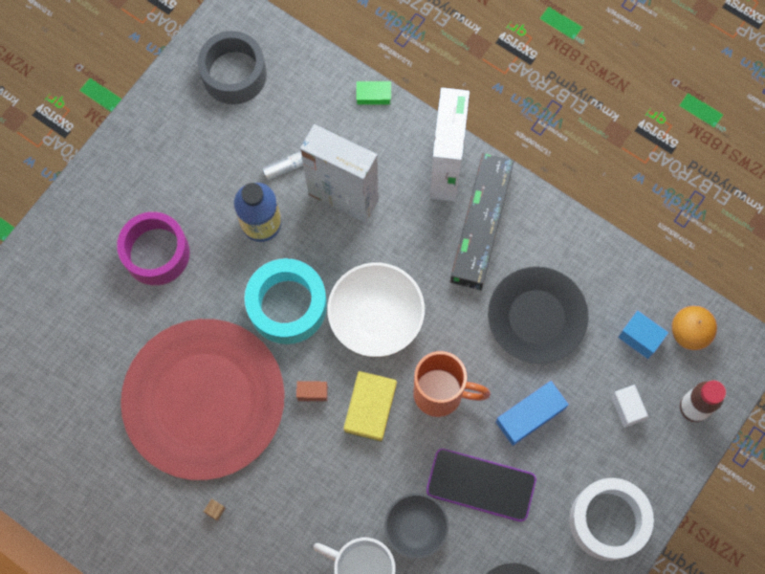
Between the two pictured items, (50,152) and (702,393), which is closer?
(702,393)

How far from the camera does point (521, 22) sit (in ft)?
8.572

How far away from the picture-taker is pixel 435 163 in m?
1.730

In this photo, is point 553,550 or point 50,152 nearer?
point 553,550

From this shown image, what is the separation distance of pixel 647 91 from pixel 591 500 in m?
1.105

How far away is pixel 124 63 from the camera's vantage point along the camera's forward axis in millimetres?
2594

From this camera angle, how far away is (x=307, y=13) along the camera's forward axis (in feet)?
8.602

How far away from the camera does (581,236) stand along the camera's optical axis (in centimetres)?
184.9

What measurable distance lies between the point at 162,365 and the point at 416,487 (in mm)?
398

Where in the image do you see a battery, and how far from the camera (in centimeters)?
[282, 165], 186.1 centimeters

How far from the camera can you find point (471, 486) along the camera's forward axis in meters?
1.742

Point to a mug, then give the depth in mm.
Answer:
[443,385], 1786 mm

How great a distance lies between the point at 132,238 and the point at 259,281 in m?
0.206

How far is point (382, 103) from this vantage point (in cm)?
190.6

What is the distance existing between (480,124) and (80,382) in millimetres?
1085

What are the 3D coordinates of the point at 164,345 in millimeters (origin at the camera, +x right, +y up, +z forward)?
(-309, -84, 1796)

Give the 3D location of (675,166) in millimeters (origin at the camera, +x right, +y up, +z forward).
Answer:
(585, 239, 2522)

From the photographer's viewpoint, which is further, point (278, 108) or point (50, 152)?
point (50, 152)

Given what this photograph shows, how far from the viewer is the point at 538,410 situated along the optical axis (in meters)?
1.744
